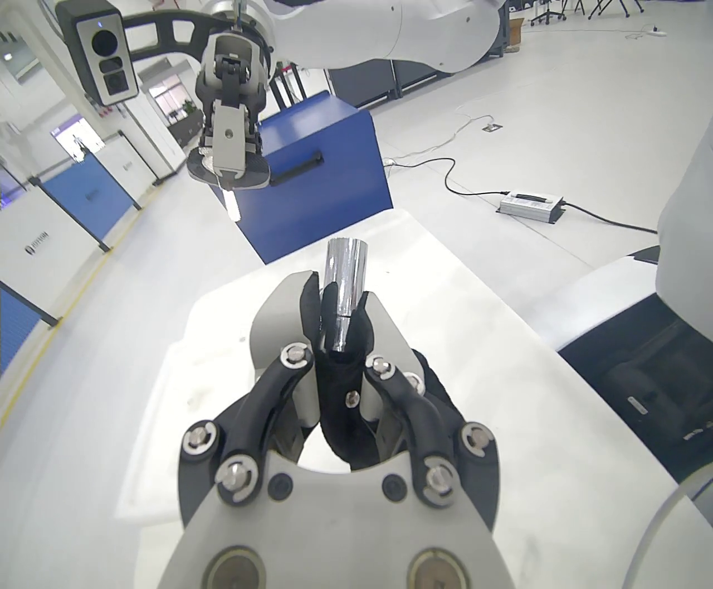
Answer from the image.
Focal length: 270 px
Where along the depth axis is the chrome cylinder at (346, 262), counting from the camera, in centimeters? 11.6 centimeters
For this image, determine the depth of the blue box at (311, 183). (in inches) 25.5 inches
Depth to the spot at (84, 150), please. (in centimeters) 383.6 centimeters
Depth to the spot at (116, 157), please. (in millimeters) 4416 millimeters
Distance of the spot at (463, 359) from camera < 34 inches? Yes
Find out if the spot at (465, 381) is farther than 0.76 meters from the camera No
